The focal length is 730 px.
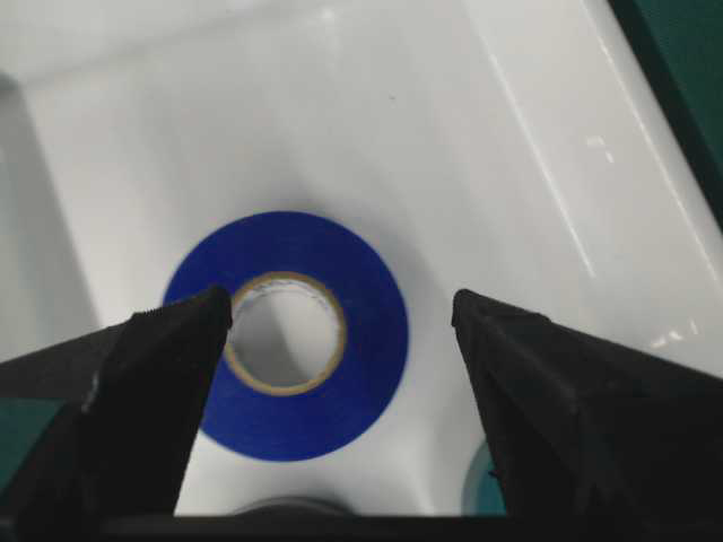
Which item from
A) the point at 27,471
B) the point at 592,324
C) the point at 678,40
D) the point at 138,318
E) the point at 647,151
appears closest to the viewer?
the point at 27,471

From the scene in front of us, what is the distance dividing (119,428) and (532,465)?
66 millimetres

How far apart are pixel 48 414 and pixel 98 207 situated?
17.3 centimetres

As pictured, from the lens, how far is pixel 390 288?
9.00 inches

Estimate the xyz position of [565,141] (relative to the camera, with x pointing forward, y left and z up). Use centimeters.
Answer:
(24.5, -7.0, 4.7)

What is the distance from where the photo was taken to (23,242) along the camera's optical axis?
24.0cm

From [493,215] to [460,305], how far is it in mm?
100

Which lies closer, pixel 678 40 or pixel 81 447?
pixel 81 447

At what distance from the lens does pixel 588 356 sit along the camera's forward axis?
4.17 inches

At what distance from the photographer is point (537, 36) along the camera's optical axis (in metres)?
0.243

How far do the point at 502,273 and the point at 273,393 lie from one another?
86 mm

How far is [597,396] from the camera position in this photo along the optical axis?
0.091 metres

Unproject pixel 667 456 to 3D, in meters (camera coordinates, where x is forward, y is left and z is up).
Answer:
(0.079, -0.033, -0.019)

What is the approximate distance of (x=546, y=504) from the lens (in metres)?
0.115

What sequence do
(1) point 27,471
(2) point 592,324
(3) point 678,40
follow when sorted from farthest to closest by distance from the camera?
(3) point 678,40, (2) point 592,324, (1) point 27,471

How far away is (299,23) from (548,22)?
8.6 cm

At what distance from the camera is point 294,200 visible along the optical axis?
24.7cm

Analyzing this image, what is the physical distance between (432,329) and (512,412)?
11.3 centimetres

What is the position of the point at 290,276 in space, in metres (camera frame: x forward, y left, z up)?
(0.228, 0.021, 0.002)

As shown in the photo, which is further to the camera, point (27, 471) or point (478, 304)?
point (478, 304)

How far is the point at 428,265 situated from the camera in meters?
0.245

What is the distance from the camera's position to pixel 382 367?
0.223 meters
